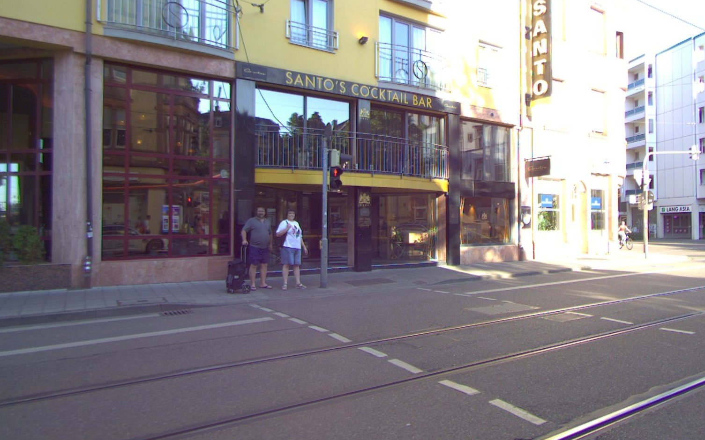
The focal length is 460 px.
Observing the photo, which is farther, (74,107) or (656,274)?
(656,274)

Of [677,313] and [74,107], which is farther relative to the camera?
[74,107]

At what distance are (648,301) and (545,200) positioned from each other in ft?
35.5

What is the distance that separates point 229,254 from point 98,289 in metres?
2.94

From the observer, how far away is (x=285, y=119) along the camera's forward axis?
13.0 meters

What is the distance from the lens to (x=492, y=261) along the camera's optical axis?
50.3ft

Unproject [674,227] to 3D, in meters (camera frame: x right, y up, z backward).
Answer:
(33.37, -0.79, -45.61)

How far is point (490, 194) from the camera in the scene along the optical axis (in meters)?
17.7

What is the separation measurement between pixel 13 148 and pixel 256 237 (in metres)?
5.57

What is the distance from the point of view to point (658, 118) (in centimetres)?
4463

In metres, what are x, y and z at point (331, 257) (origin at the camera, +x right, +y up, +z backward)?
(-0.69, -1.19, -15.63)

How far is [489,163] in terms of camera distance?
16817 mm

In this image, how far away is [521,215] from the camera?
17181 millimetres

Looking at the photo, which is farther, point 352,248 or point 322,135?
point 352,248

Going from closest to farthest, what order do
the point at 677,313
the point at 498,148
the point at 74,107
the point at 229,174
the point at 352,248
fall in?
the point at 677,313, the point at 74,107, the point at 229,174, the point at 352,248, the point at 498,148

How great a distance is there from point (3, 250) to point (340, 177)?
24.6ft

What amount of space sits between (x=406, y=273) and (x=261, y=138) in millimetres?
5289

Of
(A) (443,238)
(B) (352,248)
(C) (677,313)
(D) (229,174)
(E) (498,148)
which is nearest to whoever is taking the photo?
(C) (677,313)

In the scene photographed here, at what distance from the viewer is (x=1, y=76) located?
511 inches

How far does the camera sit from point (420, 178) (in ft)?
46.9

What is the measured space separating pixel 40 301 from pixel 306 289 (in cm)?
492

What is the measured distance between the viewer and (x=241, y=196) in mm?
11854

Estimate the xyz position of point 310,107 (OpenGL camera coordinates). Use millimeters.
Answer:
(-1193, 3099, -13289)
